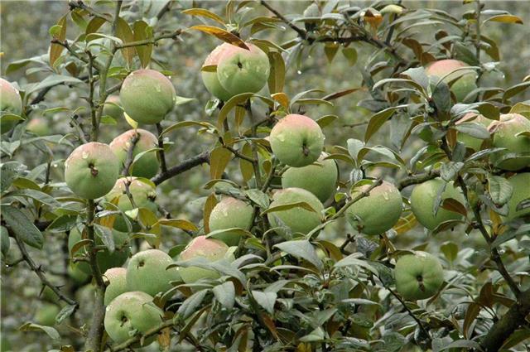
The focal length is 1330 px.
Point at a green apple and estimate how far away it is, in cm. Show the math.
Location: (103, 254)
Edge pixels: (68, 249), (129, 253)
Apparent span = sqrt((129 - 68)**2 + (253 - 249)**2) = 61 px
True span ~ 7.2 cm
Depth = focal length * true span / apparent span = 1330 * 7.2 / 61 = 157.0 cm
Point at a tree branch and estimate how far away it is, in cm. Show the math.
Location: (40, 272)
Edge pixels: (10, 231), (75, 308)
Apparent span = sqrt((75 - 10)**2 + (308 - 231)**2) = 101 px
True span ~ 12.0 cm
Depth = focal length * true span / apparent span = 1330 * 12.0 / 101 = 158.0 cm
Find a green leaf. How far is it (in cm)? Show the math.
Location: (221, 35)
Edge pixels: (192, 26), (248, 46)
Apparent span = sqrt((248 - 192)**2 + (46 - 26)**2) = 59 px
True span ~ 6.6 cm
Depth = focal length * true span / apparent span = 1330 * 6.6 / 59 = 148.8 cm
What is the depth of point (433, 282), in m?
1.495
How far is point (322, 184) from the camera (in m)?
1.504
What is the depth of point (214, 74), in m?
1.536
